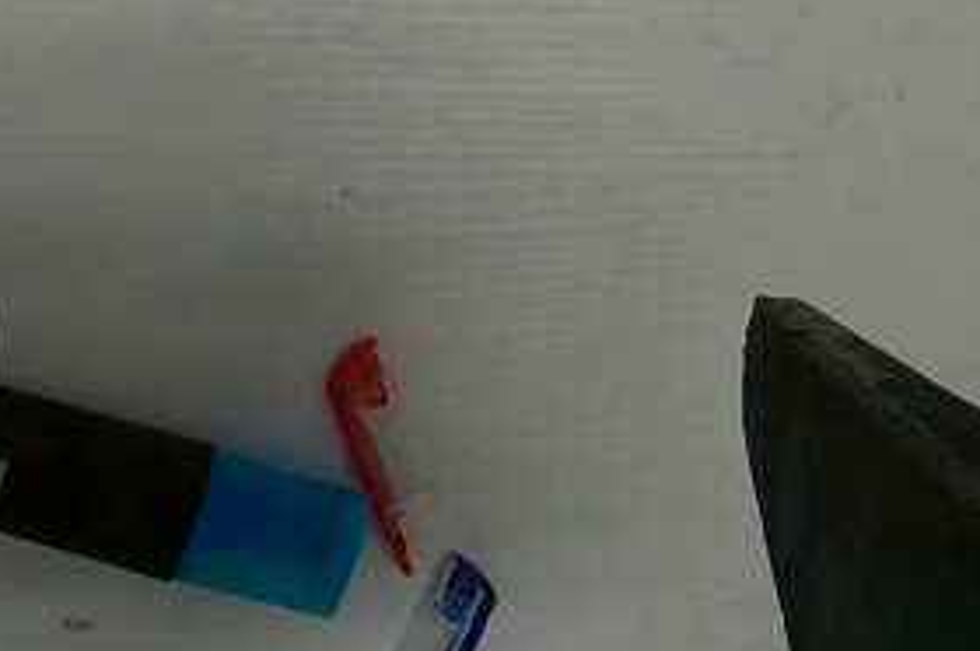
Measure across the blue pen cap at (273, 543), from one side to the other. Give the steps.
Real span ≈ 2.5 cm
Edges: (256, 601), (295, 474)
Span in pixels = √((295 − 256)² + (601 − 474)²) = 133 px
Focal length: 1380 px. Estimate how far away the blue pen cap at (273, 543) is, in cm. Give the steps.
Depth = focal length × real span ÷ span in pixels = 1380 × 2.5 ÷ 133 = 25.9 cm
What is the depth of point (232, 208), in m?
0.26
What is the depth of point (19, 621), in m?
0.27
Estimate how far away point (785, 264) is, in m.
0.28
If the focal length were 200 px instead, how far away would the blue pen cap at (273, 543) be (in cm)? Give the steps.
Depth = focal length × real span ÷ span in pixels = 200 × 2.5 ÷ 133 = 3.8 cm
